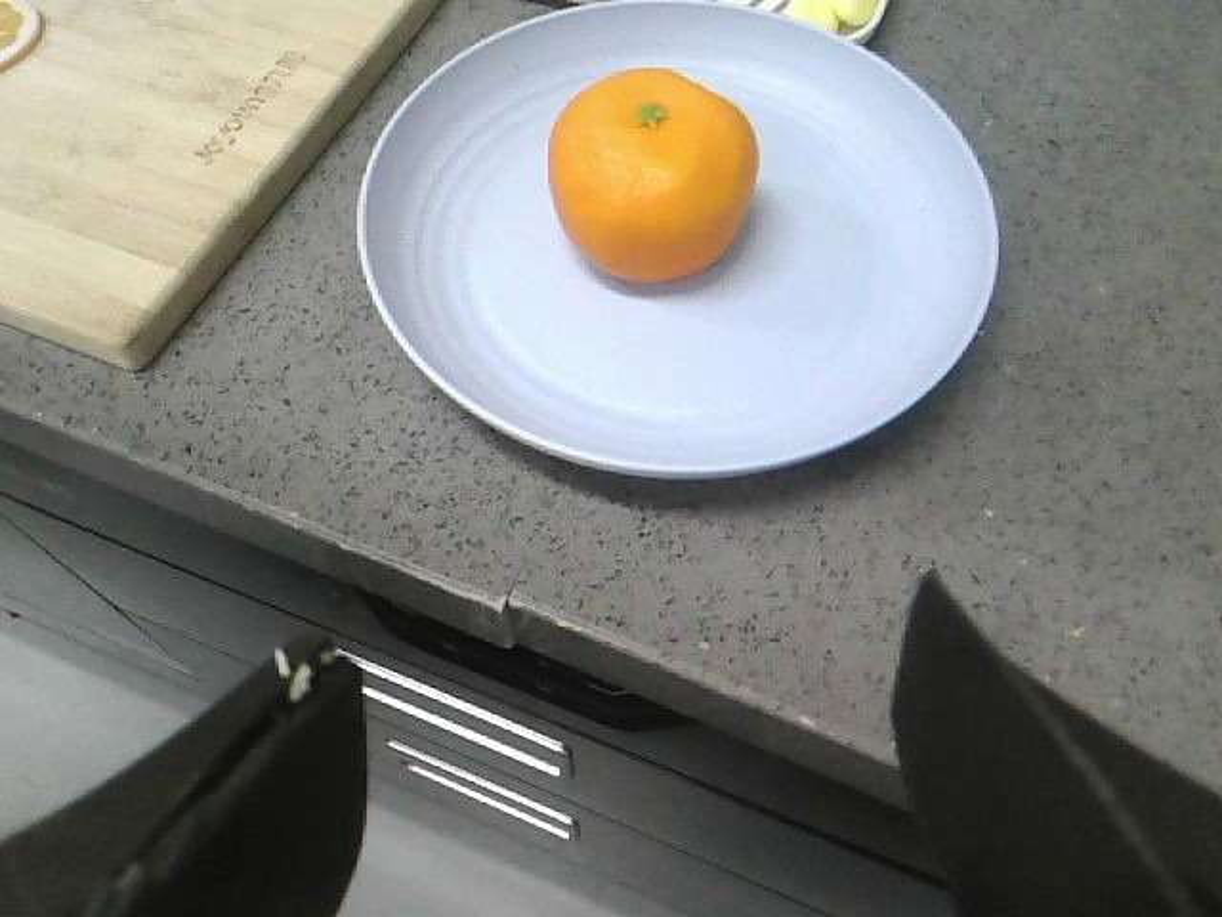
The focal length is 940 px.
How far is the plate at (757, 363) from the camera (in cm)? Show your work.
Actual size ≈ 22.4 cm
Edge pixels: (359, 238), (997, 238)
Size in the image = 997 - 359 = 638 px
Depth = focal length * actual size / size in the image = 940 * 22.4 / 638 = 33.0 cm
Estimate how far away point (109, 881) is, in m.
0.066
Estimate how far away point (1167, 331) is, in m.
0.350
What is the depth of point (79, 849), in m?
0.070
